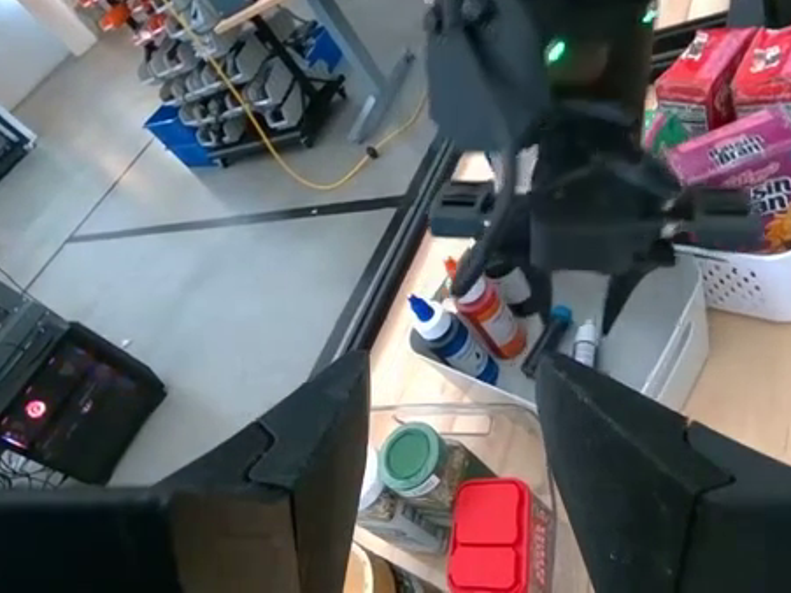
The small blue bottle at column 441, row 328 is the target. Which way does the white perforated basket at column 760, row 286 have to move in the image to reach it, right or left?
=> Left.
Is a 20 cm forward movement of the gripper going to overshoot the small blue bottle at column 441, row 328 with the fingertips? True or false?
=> False.
